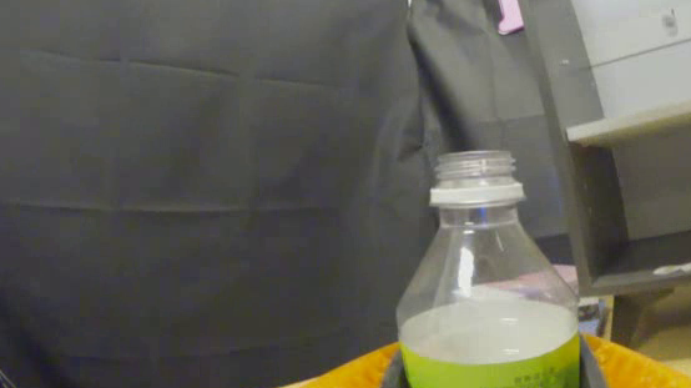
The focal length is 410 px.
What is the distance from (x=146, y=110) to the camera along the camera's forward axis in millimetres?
958

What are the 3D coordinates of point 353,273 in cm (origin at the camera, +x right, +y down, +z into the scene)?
(1.4, 27.0, 118.4)

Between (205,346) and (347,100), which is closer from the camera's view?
(205,346)

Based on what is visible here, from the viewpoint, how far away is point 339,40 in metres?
1.33

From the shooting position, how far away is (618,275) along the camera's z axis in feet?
1.45

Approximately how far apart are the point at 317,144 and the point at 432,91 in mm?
529

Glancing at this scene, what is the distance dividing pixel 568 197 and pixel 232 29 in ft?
3.58

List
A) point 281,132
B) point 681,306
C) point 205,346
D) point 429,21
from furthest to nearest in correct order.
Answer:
point 429,21, point 281,132, point 205,346, point 681,306

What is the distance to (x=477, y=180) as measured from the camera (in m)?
0.12

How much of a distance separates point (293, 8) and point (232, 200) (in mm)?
759

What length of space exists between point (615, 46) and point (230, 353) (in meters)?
1.22

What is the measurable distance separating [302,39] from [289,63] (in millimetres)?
122

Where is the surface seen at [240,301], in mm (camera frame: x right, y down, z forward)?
(-295, 322, 1009)

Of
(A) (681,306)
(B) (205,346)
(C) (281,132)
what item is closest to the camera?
(A) (681,306)

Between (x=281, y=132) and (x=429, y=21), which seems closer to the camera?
(x=281, y=132)

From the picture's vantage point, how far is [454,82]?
1.35m

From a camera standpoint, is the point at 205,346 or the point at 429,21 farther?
the point at 429,21

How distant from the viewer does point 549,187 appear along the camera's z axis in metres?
1.05

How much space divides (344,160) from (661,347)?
40.98 inches

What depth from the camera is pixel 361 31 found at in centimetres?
139.7

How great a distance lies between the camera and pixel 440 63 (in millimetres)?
1412

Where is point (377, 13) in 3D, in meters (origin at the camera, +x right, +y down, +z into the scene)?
(0.091, -0.819, 1.461)

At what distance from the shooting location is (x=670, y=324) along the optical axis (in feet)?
1.37
